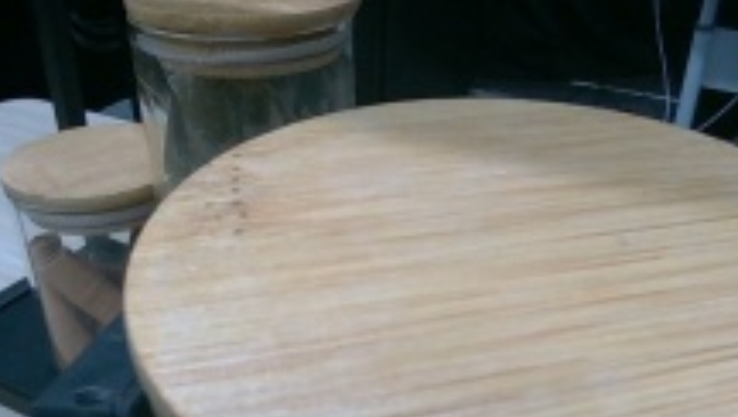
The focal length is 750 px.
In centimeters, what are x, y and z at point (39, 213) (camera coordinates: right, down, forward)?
(-10.9, 0.2, 25.4)

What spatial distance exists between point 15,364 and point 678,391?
0.31 meters

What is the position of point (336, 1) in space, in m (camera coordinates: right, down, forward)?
(-0.008, -0.056, 0.209)

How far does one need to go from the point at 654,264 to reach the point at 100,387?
0.06 meters

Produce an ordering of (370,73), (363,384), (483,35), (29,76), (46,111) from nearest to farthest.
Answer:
(363,384) → (46,111) → (29,76) → (370,73) → (483,35)

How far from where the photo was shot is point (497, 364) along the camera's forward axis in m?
0.07

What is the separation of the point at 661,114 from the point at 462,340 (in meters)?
2.15

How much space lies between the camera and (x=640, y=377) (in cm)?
6.4

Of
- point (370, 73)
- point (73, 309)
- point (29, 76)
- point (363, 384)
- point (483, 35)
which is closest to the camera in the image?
point (363, 384)

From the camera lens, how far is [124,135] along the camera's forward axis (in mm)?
296

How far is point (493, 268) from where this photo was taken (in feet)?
0.26

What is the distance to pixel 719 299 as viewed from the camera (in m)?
0.07

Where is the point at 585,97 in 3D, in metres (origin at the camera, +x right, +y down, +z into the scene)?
(0.634, -0.321, 2.164)

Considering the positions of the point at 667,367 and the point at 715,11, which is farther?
the point at 715,11

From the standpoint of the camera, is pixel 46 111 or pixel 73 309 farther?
pixel 46 111

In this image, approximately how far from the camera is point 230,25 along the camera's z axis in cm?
19.6

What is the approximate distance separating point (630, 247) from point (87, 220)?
8.33 inches

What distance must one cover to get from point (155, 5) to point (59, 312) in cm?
13.4

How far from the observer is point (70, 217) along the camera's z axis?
25.3 centimetres

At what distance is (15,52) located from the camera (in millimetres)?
1545

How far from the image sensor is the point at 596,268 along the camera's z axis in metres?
0.08
